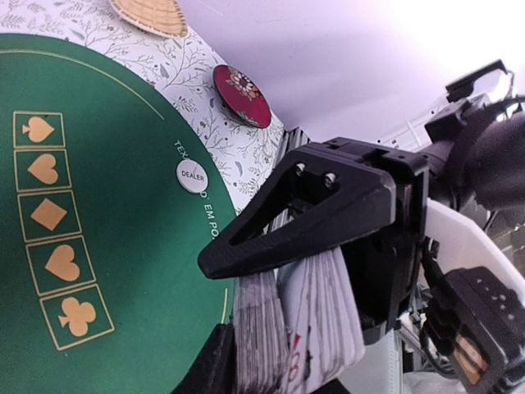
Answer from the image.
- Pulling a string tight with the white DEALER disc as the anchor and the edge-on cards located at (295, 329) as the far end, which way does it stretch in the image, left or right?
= right
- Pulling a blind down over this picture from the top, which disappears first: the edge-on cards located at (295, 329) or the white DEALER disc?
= the white DEALER disc
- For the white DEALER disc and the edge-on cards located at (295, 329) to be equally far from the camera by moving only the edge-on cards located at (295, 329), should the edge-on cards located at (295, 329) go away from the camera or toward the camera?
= away from the camera
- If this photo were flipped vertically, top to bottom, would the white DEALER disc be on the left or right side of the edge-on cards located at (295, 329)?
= left
